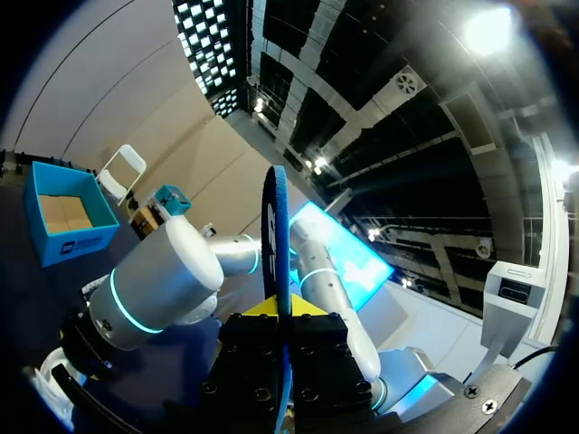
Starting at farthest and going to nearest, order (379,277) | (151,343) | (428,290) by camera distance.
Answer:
(428,290) > (379,277) > (151,343)

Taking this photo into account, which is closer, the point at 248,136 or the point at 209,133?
the point at 209,133

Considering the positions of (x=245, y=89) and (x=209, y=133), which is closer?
(x=209, y=133)

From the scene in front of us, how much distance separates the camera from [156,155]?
208.0 cm

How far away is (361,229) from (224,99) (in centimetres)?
760.0

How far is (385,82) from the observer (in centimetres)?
274.9

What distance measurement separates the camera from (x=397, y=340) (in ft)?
5.699

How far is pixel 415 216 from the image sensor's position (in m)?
4.770

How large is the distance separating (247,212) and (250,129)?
6.596 m

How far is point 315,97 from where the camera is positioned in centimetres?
449.2

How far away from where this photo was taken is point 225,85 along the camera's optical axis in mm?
5477

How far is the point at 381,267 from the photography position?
53.12 inches

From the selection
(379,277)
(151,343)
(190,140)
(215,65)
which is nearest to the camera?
(151,343)

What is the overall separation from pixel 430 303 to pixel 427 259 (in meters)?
4.600

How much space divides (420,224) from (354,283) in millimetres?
4914

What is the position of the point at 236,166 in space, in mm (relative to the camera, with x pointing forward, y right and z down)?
(2245, -630, -677)

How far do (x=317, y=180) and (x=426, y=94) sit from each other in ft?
18.093

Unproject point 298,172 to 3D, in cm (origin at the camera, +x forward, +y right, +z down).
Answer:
(788.2, 48.3, -207.8)

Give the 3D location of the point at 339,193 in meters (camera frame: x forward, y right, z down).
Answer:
(7.093, 1.996, -1.092)

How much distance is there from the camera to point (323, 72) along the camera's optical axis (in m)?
3.643

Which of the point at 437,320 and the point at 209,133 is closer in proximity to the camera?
the point at 437,320

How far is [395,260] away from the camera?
262.68 inches

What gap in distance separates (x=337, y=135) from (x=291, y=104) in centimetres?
187.5
